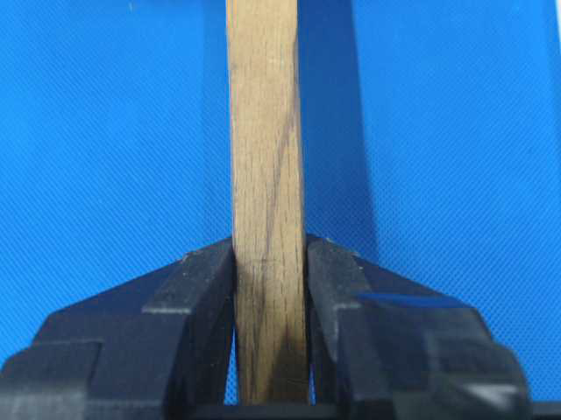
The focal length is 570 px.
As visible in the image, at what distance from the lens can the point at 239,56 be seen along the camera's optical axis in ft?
0.468

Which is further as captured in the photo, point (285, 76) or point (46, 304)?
point (46, 304)

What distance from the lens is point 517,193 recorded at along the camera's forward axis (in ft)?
0.602

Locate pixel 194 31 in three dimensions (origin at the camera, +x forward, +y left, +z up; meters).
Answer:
(0.193, 0.028, 0.064)

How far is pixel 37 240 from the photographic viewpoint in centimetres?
17.7

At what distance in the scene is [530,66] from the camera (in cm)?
19.6

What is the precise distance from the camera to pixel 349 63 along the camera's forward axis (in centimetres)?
19.2

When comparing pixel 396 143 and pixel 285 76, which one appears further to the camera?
pixel 396 143

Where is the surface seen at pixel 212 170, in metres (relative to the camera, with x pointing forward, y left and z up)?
(0.182, 0.021, 0.015)

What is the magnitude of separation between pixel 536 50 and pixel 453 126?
41mm

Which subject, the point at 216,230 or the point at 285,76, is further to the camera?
the point at 216,230

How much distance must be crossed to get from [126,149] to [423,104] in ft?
0.327

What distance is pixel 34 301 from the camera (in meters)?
0.173

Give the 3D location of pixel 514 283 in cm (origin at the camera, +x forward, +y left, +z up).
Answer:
(17.6, -7.4, -2.0)

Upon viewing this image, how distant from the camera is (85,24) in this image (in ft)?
0.636

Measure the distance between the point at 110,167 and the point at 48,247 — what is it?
0.102 feet

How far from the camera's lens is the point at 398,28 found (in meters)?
0.197

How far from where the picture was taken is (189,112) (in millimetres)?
186

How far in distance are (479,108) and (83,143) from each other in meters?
0.132

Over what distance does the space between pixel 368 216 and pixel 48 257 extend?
10.1 centimetres
